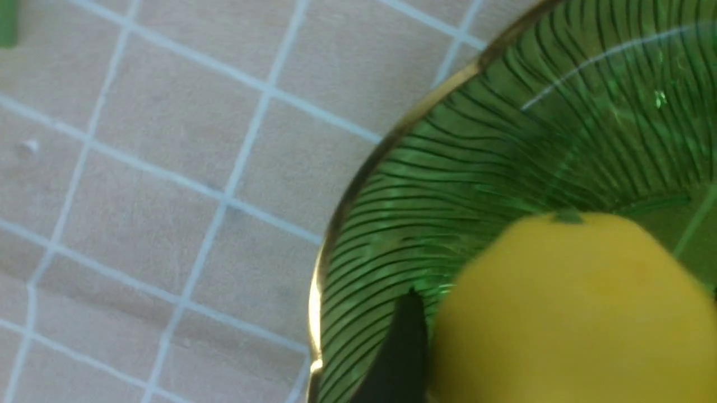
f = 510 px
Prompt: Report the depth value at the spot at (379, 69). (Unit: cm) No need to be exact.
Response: It's roughly 18cm from the lens.

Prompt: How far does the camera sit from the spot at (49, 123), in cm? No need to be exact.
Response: Close to 18cm.

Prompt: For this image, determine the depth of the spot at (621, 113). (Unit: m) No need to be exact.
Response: Close to 0.18m.

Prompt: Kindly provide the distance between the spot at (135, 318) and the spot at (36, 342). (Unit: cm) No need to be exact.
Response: About 4cm apart.

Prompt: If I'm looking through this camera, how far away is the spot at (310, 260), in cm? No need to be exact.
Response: About 19cm from the camera.

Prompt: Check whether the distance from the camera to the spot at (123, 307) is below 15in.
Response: Yes

